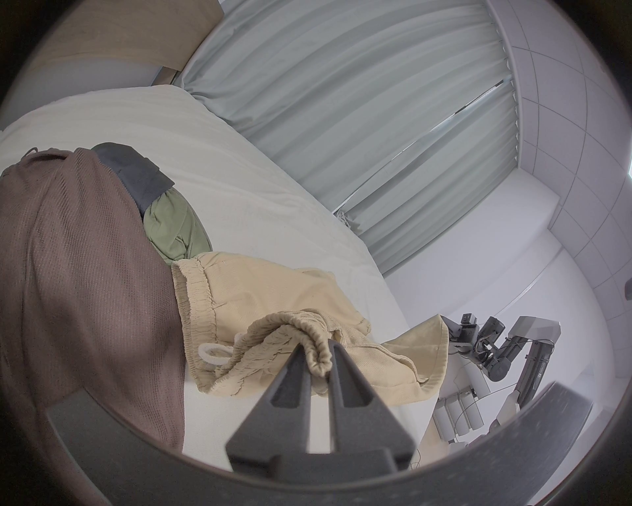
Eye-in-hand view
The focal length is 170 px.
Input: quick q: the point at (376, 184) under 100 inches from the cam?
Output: yes
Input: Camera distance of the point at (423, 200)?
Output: 59.4 inches
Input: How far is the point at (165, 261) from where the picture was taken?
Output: 6.6 inches
